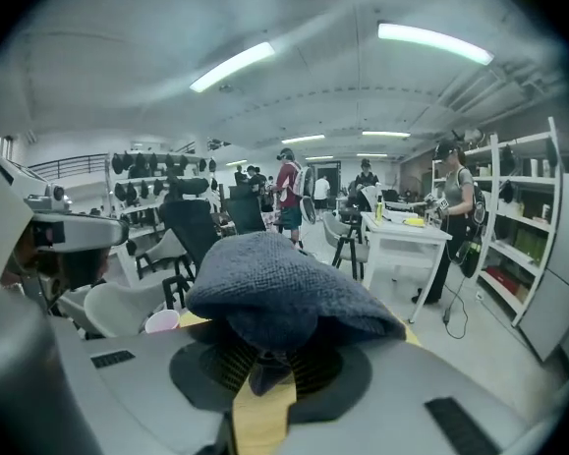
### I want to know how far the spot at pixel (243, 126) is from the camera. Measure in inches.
146.6 inches or so.

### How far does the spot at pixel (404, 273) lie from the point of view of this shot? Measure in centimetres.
Looks like 171.1 centimetres.

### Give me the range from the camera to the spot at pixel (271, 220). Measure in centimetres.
Approximately 264.7 centimetres.

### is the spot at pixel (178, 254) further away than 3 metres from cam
no

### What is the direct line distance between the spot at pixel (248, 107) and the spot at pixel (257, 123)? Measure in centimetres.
Roughly 86.9 centimetres.

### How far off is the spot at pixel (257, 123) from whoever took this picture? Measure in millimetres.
It's roughly 3669 millimetres from the lens.

